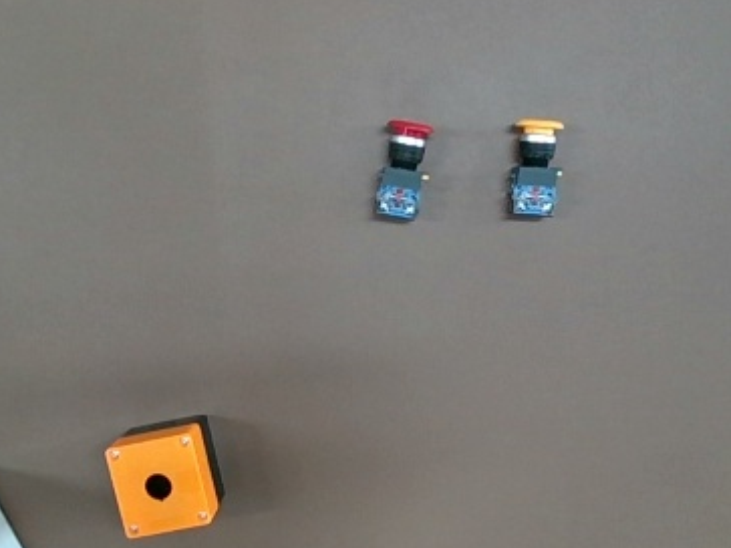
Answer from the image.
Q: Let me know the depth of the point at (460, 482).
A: 68.2 centimetres
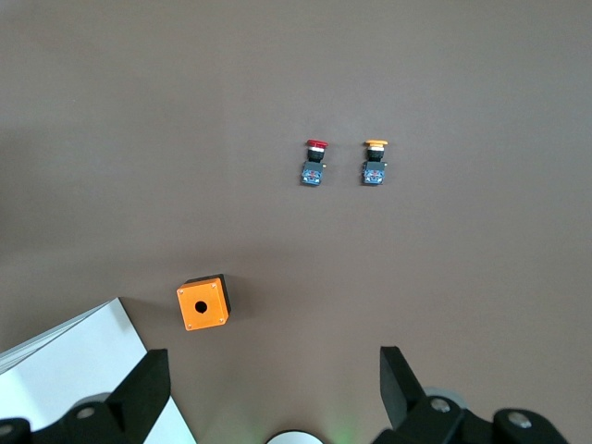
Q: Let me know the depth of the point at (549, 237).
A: 67.3 centimetres
